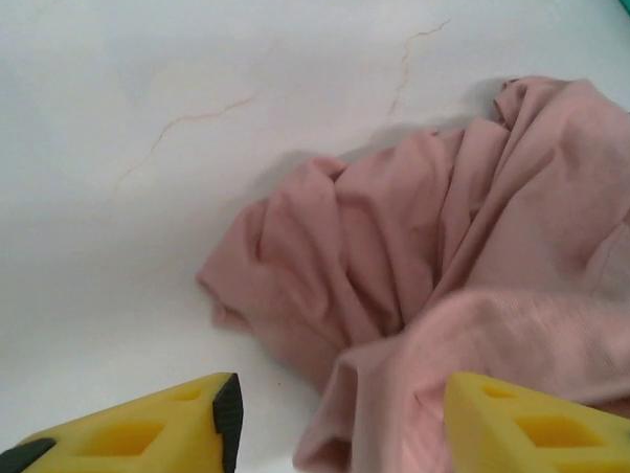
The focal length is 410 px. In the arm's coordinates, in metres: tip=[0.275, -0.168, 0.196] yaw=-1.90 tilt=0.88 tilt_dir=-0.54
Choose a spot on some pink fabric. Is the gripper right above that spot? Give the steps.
Pink fabric: pixel (342, 267)
Spot straight below the gripper: (273, 407)
Error right in the picture ≈ 0.036 m
Error up in the picture ≈ 0.082 m
Picture right, in the arm's axes = (cos(yaw), sin(yaw)) = (cos(-1.90), sin(-1.90)) = (-0.323, -0.946)
Picture up, in the arm's axes = (-sin(yaw), cos(yaw)) = (0.946, -0.323)
Move = error right × picture right + error up × picture up = 0.036 × (-0.323, -0.946) + 0.082 × (0.946, -0.323) = (0.066, -0.061) m
Goal = tip + move = (0.275, -0.168) + (0.066, -0.061) = (0.341, -0.229) m
Distance to move = √(0.066² + (-0.061)²) = 0.090 m
Lined up (within 0.02 m)? 0.090 ≥ 0.02, so no
